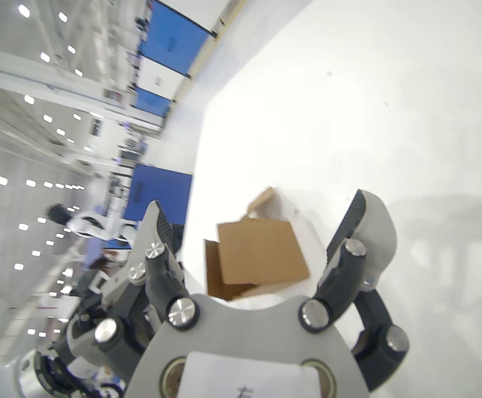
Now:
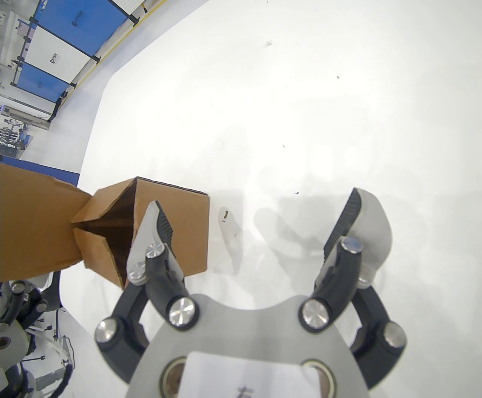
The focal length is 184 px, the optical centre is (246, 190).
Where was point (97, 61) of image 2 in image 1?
[189, 79]
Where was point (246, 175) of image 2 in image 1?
[311, 182]
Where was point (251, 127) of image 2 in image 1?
[315, 145]
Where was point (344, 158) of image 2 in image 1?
[386, 171]
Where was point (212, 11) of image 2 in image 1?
[283, 43]
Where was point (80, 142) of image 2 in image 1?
[182, 147]
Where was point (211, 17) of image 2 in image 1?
[282, 49]
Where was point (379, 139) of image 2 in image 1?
[415, 156]
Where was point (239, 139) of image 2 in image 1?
[306, 155]
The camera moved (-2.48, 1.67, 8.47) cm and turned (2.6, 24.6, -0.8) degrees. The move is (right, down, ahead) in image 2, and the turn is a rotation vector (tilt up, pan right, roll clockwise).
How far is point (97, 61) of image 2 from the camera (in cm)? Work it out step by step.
Same point in image 1: (189, 79)
Lens distortion: too large to triangulate
Depth ≈ 317.5 cm
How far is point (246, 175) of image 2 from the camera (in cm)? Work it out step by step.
Same point in image 1: (311, 182)
Lens distortion: small
Corrected for the turn = (311, 182) rotated by (-2.6, -24.6, 0.8) degrees = (229, 191)
Disparity in x = 229 − 246 = -17 px
Pixels from centre = 229 − 246 = -17 px
Depth = (focal length × move right − pixels from centre × move ahead) / disparity = (184 × (-2.48) − (-17) × 8.47) / (-17) = (-456.32 − (-143.99)) / (-17) = -312.33 / (-17) = 18.4 cm
